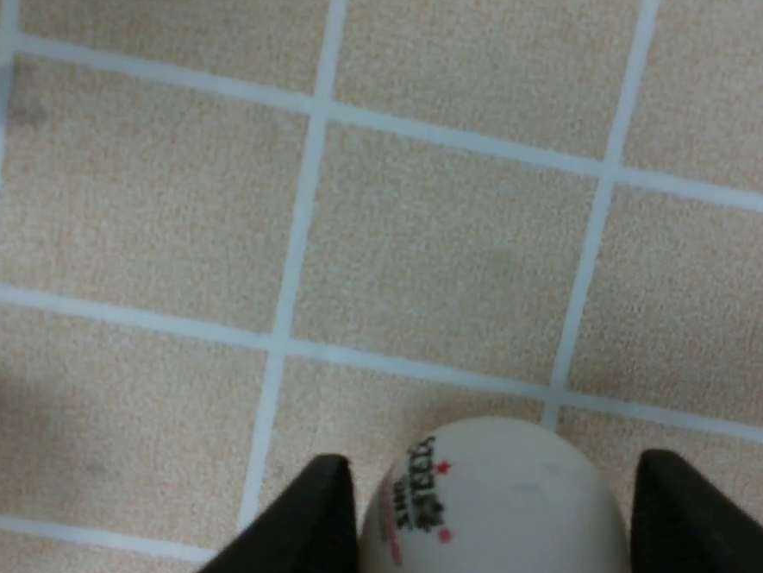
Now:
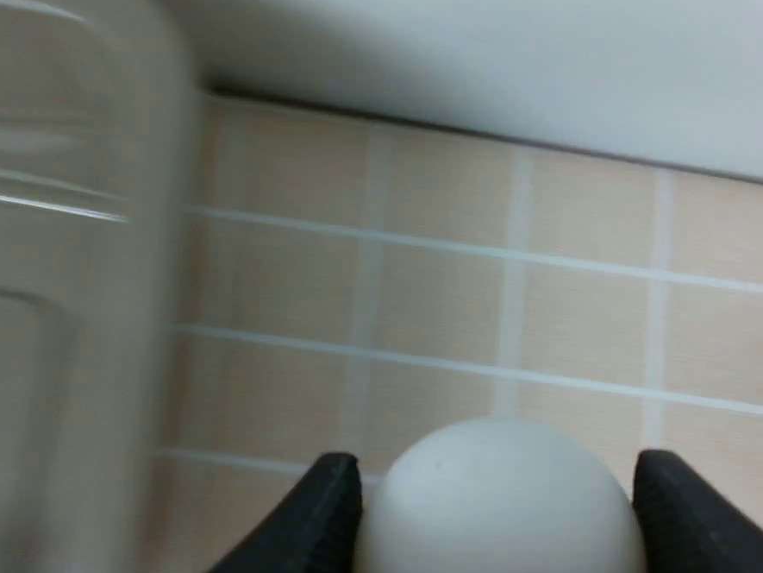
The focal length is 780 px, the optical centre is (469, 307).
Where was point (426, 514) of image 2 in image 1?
moved
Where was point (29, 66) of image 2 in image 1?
out of view
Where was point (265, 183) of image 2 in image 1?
out of view
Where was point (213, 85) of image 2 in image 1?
out of view
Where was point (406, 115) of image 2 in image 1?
out of view
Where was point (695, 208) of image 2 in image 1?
out of view
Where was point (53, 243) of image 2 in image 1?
out of view
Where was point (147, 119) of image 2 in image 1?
out of view
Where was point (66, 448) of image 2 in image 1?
out of view
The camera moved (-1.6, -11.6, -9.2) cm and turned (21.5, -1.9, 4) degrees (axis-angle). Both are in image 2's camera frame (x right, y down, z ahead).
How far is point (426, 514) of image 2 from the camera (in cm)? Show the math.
Same point in image 1: it moved, so can't triangulate
Estimated depth ≈ 9.4 cm
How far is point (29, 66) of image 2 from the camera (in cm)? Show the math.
Same point in image 1: out of view, so can't triangulate
Estimated depth ≈ 24.0 cm
